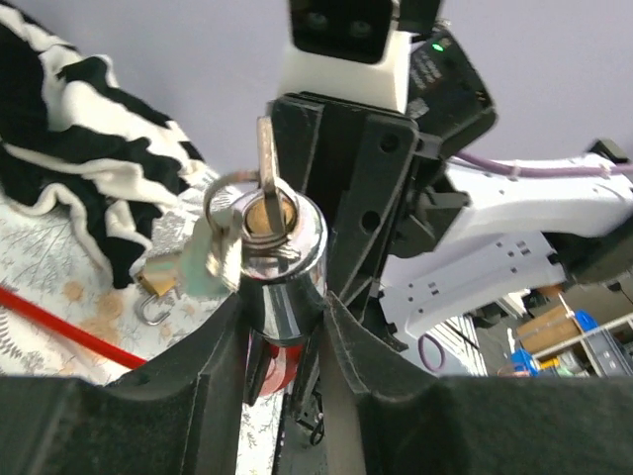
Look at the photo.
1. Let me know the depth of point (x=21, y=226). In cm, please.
41.2
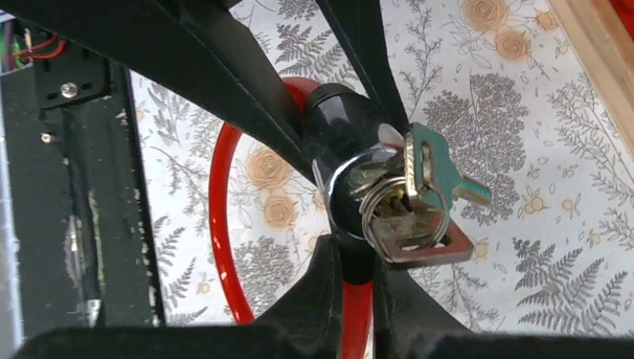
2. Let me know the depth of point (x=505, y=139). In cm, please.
36.7
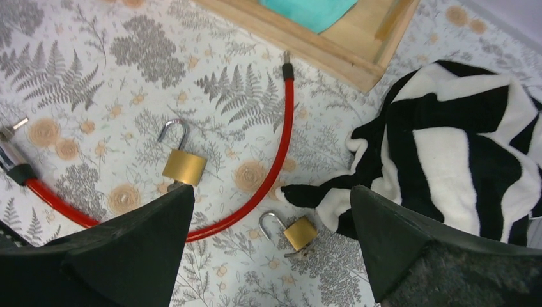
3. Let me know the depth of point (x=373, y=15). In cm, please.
45.2
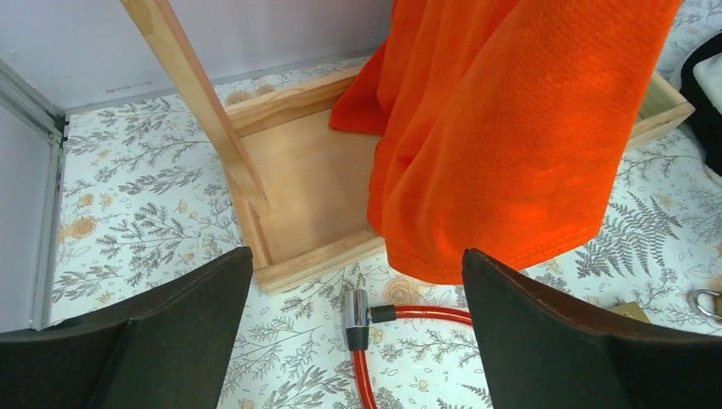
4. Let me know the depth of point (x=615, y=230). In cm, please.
43.9
